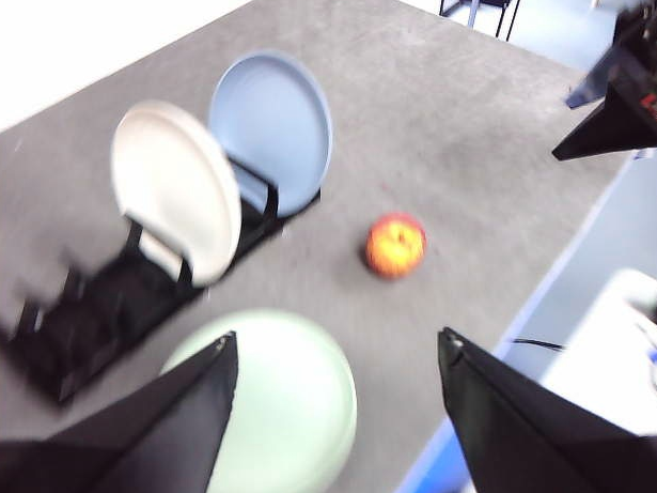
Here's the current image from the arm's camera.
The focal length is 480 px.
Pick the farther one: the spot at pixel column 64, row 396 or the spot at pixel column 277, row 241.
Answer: The spot at pixel column 277, row 241 is more distant.
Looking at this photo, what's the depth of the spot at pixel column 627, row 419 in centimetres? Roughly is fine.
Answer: I'd estimate 49 cm.
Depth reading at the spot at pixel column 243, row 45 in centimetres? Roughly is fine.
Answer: Around 93 cm.
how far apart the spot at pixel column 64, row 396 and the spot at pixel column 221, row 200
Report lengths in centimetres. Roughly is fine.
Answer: Looks like 25 cm.
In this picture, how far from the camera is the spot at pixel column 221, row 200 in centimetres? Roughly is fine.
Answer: Depth: 51 cm.
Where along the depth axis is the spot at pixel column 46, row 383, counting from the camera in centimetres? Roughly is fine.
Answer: About 49 cm from the camera.
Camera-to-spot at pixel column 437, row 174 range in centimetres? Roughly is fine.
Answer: I'd estimate 71 cm.
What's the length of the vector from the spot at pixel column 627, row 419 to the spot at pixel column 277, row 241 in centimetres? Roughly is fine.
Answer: Estimated: 44 cm.
